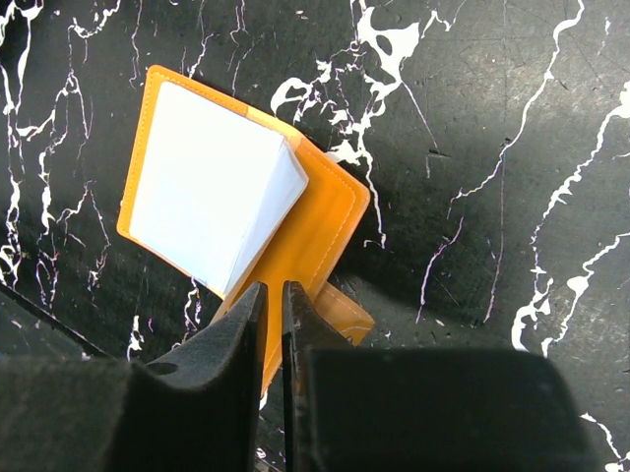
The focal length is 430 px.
Give the depth of the spot at pixel (x=499, y=277) relative to the camera. 19 centimeters
Estimate the distance between the camera and the spot at pixel (x=227, y=349). 9 centimeters
Of the two, the spot at pixel (x=593, y=95) and the spot at pixel (x=412, y=214), which is closest to the camera? the spot at pixel (x=593, y=95)
